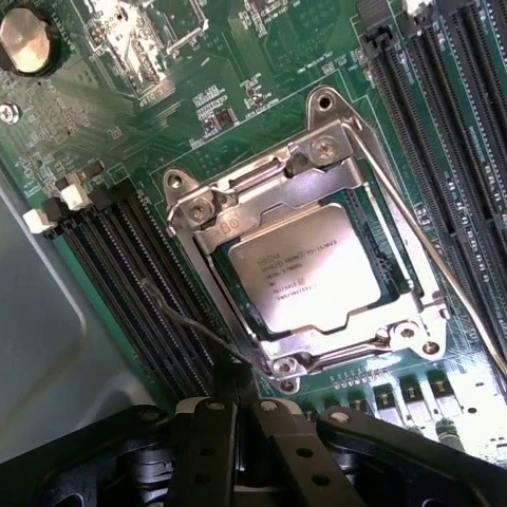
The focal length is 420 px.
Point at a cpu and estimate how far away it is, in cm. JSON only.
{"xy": [314, 270], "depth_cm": 14.1}
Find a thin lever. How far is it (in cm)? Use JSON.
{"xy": [186, 318], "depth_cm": 16.9}
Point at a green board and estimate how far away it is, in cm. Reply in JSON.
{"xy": [281, 63], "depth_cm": 12.6}
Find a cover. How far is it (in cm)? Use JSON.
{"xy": [210, 240], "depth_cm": 14.7}
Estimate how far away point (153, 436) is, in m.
0.10
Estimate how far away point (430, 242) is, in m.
0.13
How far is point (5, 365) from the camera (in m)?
0.14
